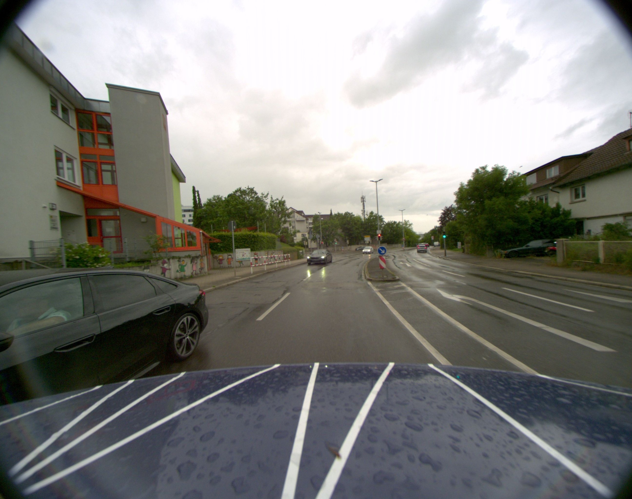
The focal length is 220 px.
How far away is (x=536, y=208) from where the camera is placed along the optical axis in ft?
58.9

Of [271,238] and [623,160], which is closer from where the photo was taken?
[623,160]

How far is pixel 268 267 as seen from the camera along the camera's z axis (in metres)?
19.7

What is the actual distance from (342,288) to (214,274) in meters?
9.87

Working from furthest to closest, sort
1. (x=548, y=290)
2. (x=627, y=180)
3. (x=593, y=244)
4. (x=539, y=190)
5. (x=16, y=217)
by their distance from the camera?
1. (x=539, y=190)
2. (x=627, y=180)
3. (x=593, y=244)
4. (x=16, y=217)
5. (x=548, y=290)

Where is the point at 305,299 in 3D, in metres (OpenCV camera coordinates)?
(-0.41, 1.59, 7.50)

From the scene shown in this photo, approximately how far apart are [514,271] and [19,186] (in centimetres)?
2396

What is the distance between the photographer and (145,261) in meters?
11.1

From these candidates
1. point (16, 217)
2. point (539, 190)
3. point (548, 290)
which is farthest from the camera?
point (539, 190)

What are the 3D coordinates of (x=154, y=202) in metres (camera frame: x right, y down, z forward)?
(-10.59, -3.23, 14.44)

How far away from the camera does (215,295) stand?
8442 millimetres

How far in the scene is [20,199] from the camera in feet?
30.6

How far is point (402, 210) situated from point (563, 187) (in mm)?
37176

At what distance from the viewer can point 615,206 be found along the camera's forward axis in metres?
15.3

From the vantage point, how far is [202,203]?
174 feet

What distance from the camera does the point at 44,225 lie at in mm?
10448

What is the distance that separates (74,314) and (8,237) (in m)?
11.9

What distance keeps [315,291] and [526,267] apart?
12585mm

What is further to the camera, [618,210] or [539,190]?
[539,190]

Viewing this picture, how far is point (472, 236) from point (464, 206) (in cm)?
677

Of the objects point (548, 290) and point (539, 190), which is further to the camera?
point (539, 190)

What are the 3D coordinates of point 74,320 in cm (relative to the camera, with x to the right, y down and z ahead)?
(-223, 63, 204)

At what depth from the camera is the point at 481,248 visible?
23.4m
